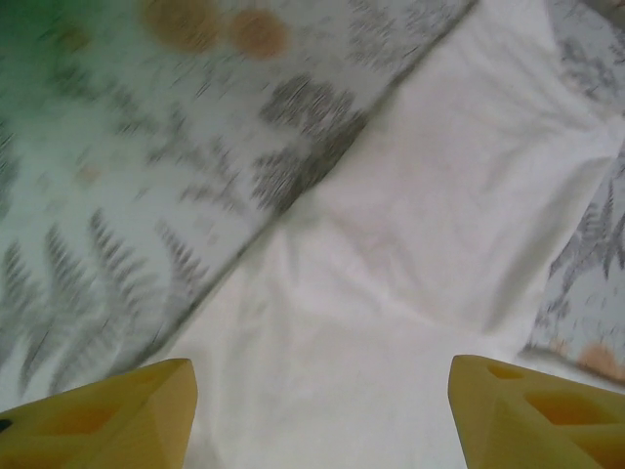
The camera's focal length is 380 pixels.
Question: From where this photo was taken, how far away is the surface at 17,319? Answer in a sentence.
Answer: The estimated depth of the surface at 17,319 from the camera is 17.1 cm.

Question: The surface at 527,301 is how far from the camera? Answer in a sentence.
Answer: Looking through the camera, the surface at 527,301 is about 26.3 cm away.

Question: Estimate depth: the surface at 372,362. Answer in a sentence.
Answer: The surface at 372,362 sits 22.5 cm from the camera.

Question: How far from the surface at 466,106 is the surface at 273,96? Answer in a sentence.
Answer: From the surface at 273,96 to the surface at 466,106 it is 13.0 cm.

Question: At what distance from the camera does the surface at 497,197 appear? Answer in a sentence.
Answer: From the lens, the surface at 497,197 is about 25.8 cm away.

